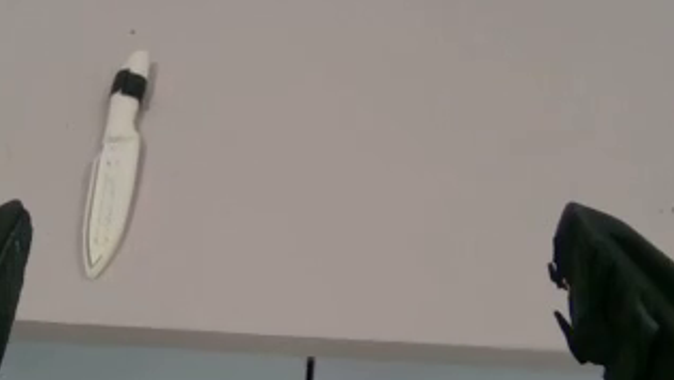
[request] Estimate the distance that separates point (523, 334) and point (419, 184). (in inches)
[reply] Around 4.2 in.
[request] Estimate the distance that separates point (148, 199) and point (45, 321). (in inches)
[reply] Around 3.6 in.
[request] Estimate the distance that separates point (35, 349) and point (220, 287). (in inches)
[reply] Around 4.3 in.
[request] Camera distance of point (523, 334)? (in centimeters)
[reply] Roughly 35.2 cm from the viewpoint.
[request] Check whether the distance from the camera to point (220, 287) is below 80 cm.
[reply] yep
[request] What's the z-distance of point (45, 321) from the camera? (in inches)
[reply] Maybe 13.1 in.
